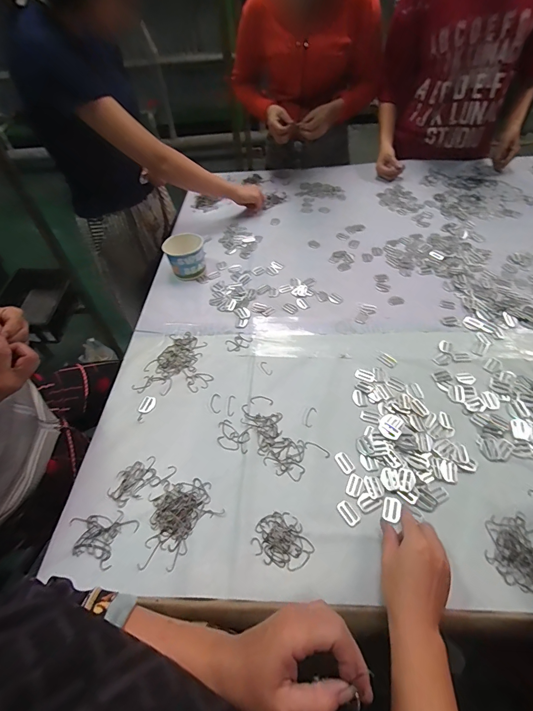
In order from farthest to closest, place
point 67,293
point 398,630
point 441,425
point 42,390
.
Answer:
point 67,293
point 42,390
point 441,425
point 398,630

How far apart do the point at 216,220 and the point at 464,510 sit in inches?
39.47

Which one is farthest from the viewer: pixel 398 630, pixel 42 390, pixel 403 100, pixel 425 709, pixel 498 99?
pixel 403 100

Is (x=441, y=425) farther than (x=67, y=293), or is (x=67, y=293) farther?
(x=67, y=293)

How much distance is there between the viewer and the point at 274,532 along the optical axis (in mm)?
480

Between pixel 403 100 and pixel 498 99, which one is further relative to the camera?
pixel 403 100

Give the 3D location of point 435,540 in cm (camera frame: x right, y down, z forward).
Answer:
(19.4, 21.2, 40.2)

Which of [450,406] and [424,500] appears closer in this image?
[424,500]

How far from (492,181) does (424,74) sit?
0.419 meters

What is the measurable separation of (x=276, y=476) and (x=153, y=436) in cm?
21.7

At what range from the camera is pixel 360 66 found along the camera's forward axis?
1.109 meters

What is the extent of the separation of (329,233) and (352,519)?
737 mm

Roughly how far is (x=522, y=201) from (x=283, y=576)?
116.0cm

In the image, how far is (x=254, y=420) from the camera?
593 millimetres

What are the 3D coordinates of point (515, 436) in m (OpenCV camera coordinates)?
(0.386, 0.126, 0.542)

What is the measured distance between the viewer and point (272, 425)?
585 mm

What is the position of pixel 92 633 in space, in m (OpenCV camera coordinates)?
(-0.116, 0.186, 0.234)

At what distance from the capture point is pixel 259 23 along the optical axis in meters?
1.124

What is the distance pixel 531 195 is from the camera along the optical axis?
40.19 inches

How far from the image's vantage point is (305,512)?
0.494 m

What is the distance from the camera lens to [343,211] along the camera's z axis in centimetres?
103.4

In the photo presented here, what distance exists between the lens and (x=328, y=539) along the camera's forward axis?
47.1 cm

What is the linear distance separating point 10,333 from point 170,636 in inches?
17.27
